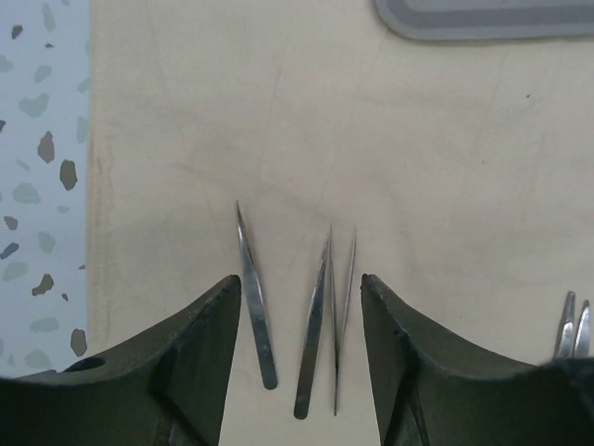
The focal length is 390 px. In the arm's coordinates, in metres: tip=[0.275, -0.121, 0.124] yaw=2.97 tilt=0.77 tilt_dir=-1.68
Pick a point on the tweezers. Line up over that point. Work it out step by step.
Tweezers: pixel (251, 287)
Spot straight below the gripper: (317, 241)
Offset right in the picture ≈ -0.044 m
Offset up in the picture ≈ -0.032 m
Picture right, in the arm's axes = (cos(yaw), sin(yaw)) = (cos(2.97), sin(2.97)) = (-0.985, 0.171)
Picture up, in the arm's axes = (-sin(yaw), cos(yaw)) = (-0.171, -0.985)
Move = offset right · picture right + offset up · picture up = -0.044 · (-0.985, 0.171) + (-0.032) · (-0.171, -0.985) = (0.049, 0.024) m
New position = tip + move = (0.275, -0.121) + (0.049, 0.024) = (0.324, -0.097) m
Distance to move = √(0.049² + 0.024²) = 0.055 m
Lined up before moving (within 0.02 m)? 0.055 ≥ 0.02, so no
